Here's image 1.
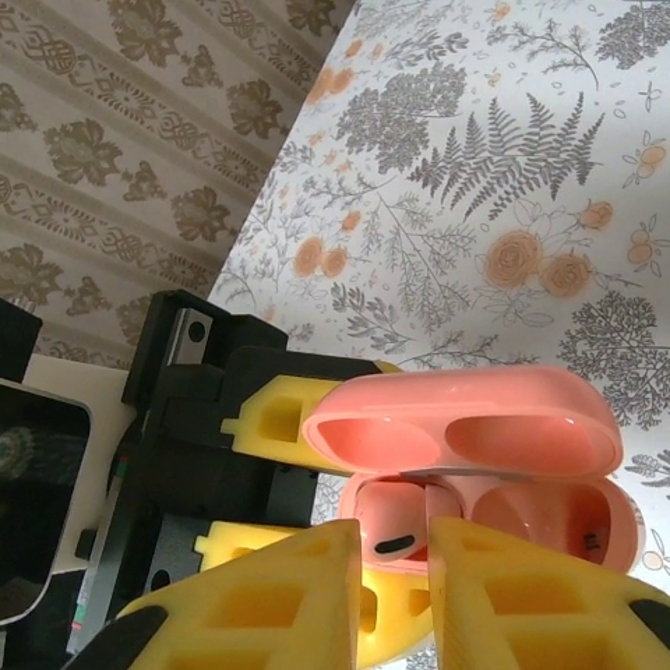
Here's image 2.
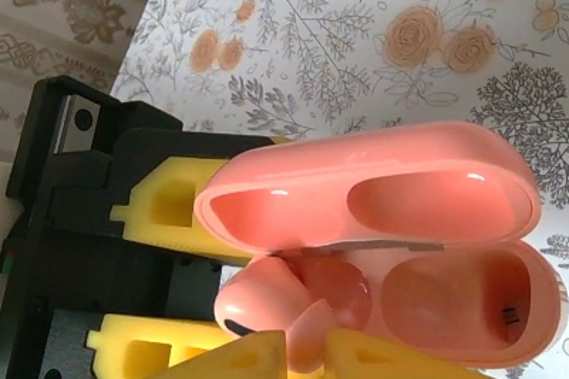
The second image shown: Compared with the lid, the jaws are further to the left in the image.
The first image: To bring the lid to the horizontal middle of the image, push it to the left.
